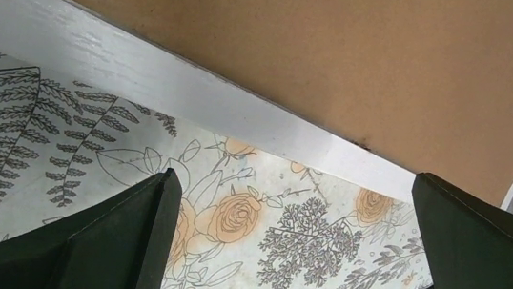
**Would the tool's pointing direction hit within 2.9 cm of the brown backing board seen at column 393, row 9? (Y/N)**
N

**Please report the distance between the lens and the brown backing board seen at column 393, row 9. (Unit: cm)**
18.3

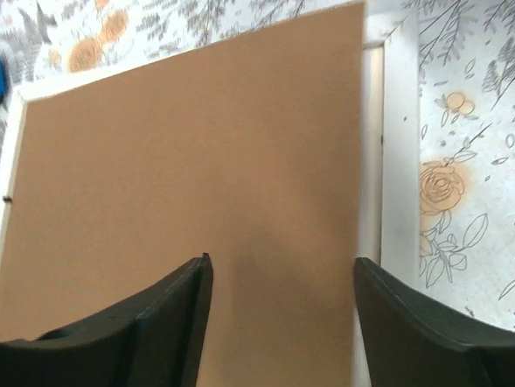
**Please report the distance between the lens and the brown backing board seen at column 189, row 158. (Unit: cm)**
23.8

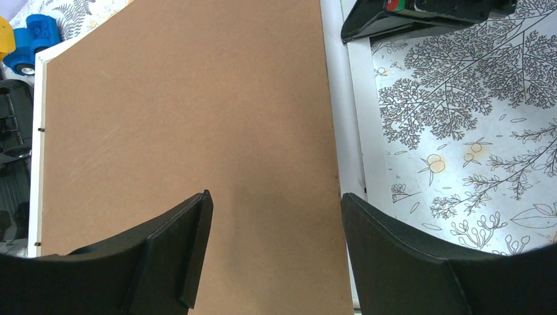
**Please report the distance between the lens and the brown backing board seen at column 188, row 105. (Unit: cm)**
28.8

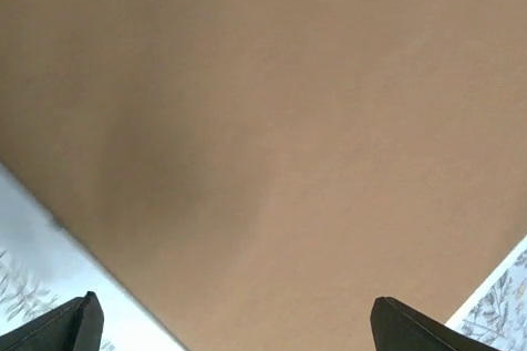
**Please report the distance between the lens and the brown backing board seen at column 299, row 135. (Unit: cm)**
19.9

